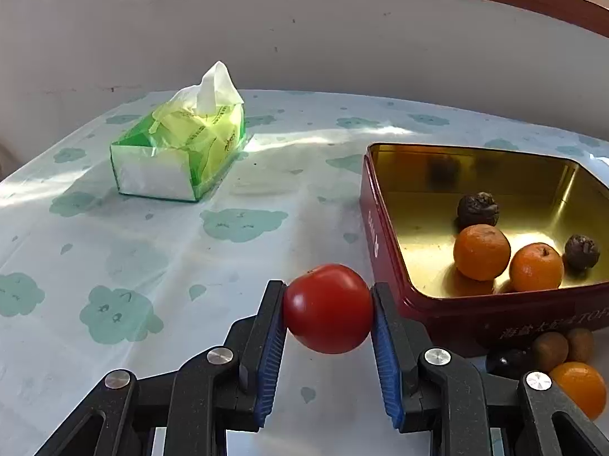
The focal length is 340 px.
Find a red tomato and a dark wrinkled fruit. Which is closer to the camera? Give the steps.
Red tomato: at (326, 305), depth: about 10.2 cm
Dark wrinkled fruit: at (580, 250), depth: about 22.2 cm
Comparison: 10.2 < 22.2
Answer: red tomato
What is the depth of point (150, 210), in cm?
27.5
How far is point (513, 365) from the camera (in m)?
0.143
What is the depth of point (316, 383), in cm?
15.2
